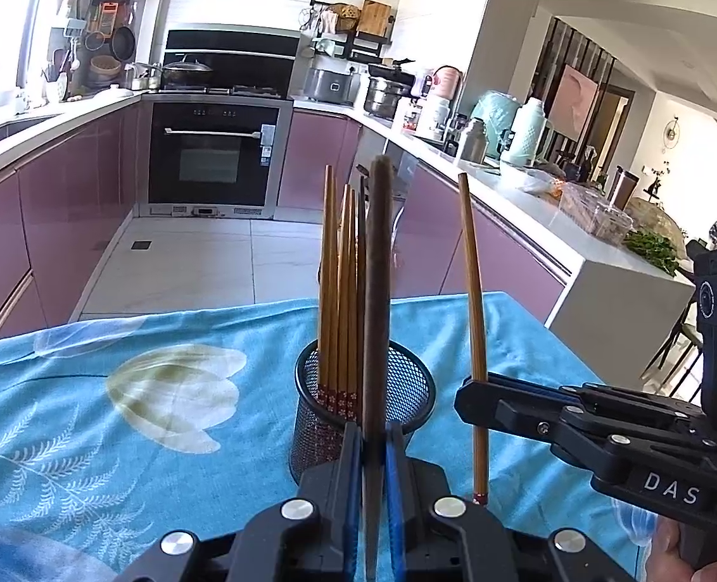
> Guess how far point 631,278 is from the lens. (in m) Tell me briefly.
The camera is 0.72 meters from point 631,278.
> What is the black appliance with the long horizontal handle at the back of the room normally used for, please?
Baking and roasting food
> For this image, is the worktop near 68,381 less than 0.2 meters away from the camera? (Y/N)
N
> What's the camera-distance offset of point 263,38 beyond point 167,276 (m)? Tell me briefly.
The gap is 0.46 meters.
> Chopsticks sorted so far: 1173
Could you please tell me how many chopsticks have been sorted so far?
1173 chopsticks
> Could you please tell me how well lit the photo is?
The scene is brightly lit, with the window area at the upper left looking washed out.
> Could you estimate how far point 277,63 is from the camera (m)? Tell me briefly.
It's 2.31 meters away.
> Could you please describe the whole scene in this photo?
A black gripper holds a dark stick upright over a table with a blue patterned cloth, where a black mesh cup holds several chopsticks. Another gripper on the right holds a lighter wooden chopstick. Behind the table is a kitchen with purple cabinets, pale worktops and a built-in oven.
